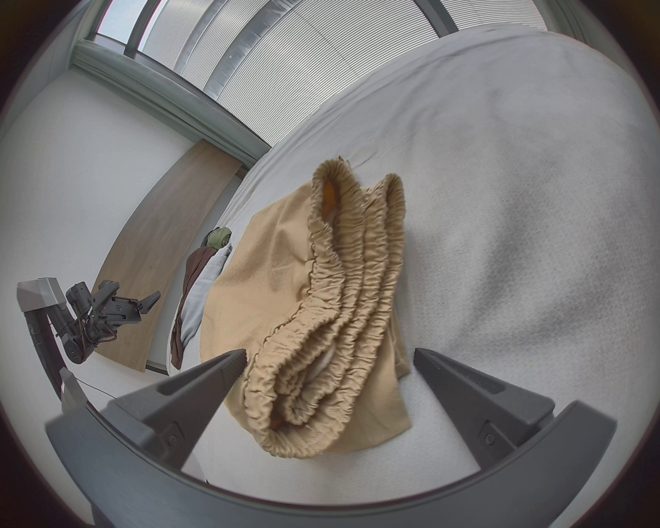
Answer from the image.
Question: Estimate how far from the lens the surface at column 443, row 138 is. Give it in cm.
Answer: 11.7 centimetres

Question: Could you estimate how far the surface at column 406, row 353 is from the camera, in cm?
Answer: 7.8 centimetres

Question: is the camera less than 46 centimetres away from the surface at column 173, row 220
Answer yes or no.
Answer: no

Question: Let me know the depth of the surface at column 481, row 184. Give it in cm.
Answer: 8.3 centimetres

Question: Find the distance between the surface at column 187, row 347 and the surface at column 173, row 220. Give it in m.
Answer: 0.804 metres

